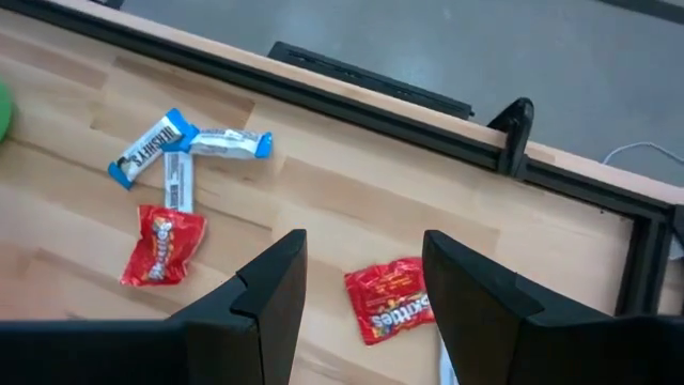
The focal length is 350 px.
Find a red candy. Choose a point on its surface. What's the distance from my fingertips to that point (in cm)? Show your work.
Where the fingertips would meet: at (374, 250), depth ≈ 10.9 cm
Red candy: at (390, 299), depth ≈ 31.3 cm
Ahead = object depth - fingertip depth = 31.3 - 10.9 = 20.4 cm
Right of the fingertips ≈ 3.4 cm
Down from the fingertips ≈ 7.9 cm
Straight-line distance = sqrt(ahead^2 + right^2 + down^2) = sqrt(20.4^2 + 3.4^2 + 7.9^2) = 22.1 cm
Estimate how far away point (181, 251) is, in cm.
33.0
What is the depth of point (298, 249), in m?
0.090
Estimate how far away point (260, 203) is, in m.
0.349
